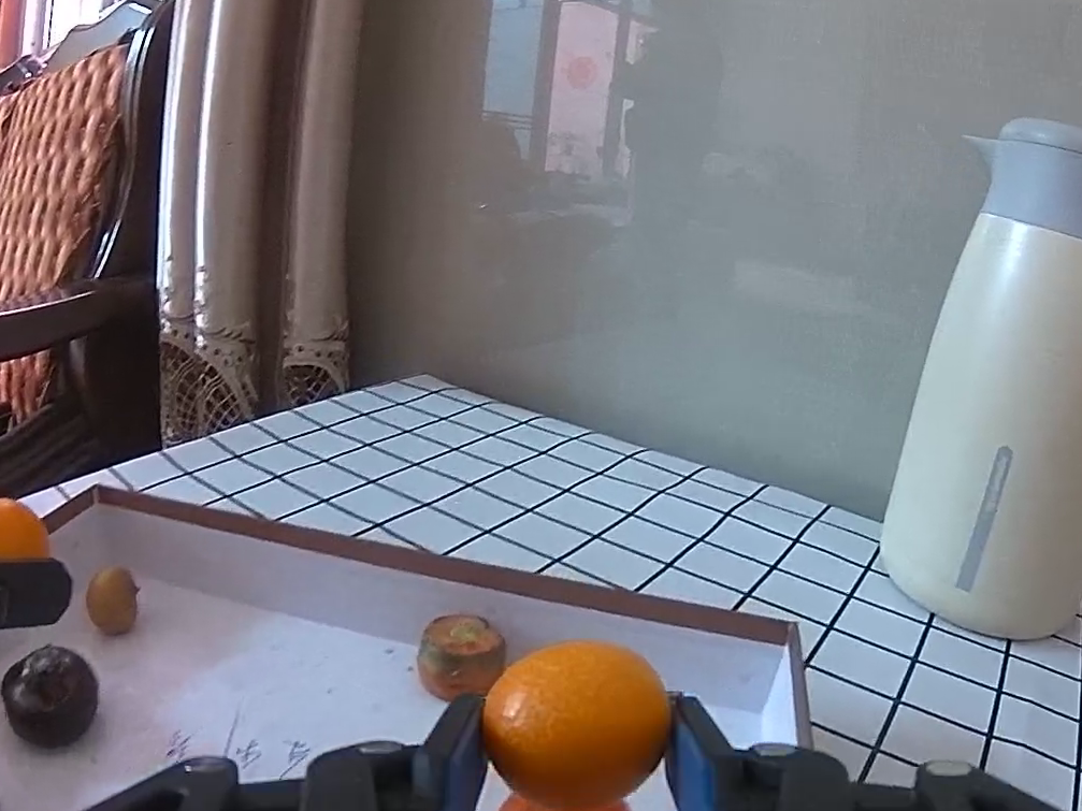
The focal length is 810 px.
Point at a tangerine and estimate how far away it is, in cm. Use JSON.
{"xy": [576, 719], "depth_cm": 13.0}
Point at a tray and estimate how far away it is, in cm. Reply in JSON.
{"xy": [272, 647], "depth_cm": 32.6}
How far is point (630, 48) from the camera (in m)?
0.535
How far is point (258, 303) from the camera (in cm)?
68.3
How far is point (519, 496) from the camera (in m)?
0.499
